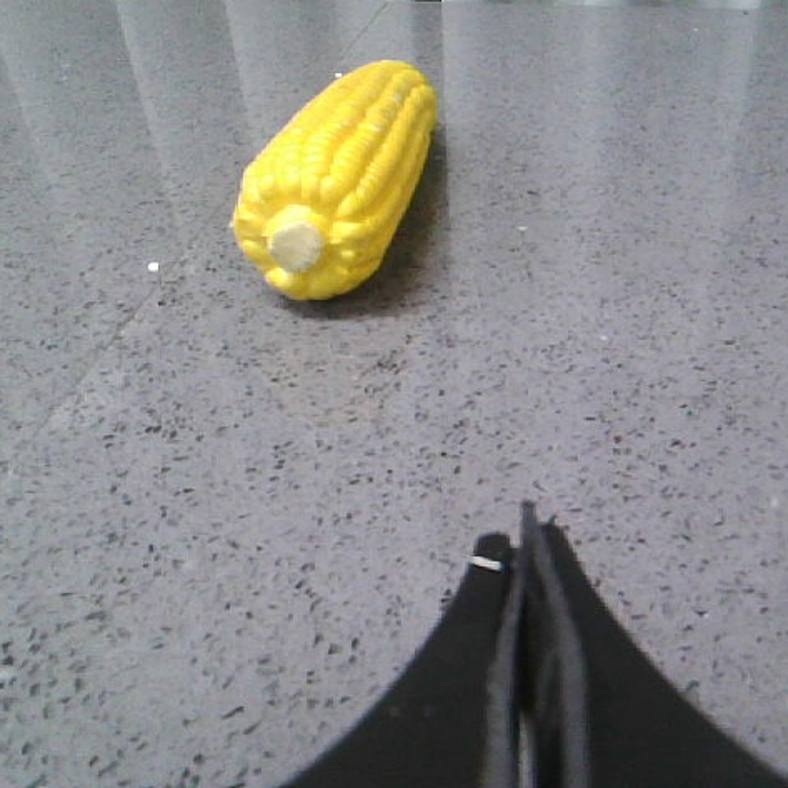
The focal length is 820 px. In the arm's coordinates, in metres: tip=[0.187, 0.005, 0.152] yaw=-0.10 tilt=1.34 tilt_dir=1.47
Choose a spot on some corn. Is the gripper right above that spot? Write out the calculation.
Corn: at (327, 189)
Where the gripper would land: (537, 772)
Offset right in the picture ≈ -0.055 m
Offset up in the picture ≈ 0.147 m
Picture right, in the arm's axes = (cos(yaw), sin(yaw)) = (cos(-0.10), sin(-0.10)) = (0.995, -0.100)
Picture up, in the arm's axes = (-sin(yaw), cos(yaw)) = (0.100, 0.995)
Move = offset right · picture right + offset up · picture up = -0.055 · (0.995, -0.100) + 0.147 · (0.100, 0.995) = (-0.040, 0.152) m
Target = tip + move = (0.187, 0.005) + (-0.040, 0.152) = (0.147, 0.157) m
Length of the move = √((-0.040)² + 0.152²) = 0.157 m
Lined up (within 0.02 m)? 0.157 ≥ 0.02, so no
